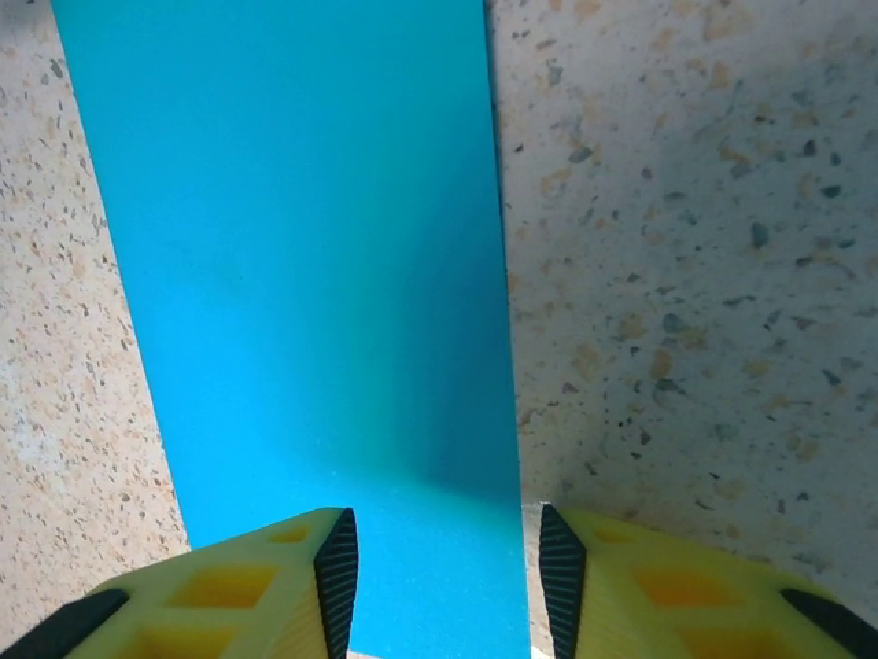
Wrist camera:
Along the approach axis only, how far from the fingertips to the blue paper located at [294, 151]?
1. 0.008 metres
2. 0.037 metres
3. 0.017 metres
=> 2
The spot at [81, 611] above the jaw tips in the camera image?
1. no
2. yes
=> 1
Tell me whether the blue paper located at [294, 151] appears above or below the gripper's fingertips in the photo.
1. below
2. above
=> 2
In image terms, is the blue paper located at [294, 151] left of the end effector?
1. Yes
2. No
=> 1
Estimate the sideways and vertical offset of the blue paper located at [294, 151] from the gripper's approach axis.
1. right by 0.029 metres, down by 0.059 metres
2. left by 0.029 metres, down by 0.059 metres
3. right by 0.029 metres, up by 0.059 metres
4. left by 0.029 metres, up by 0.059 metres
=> 4
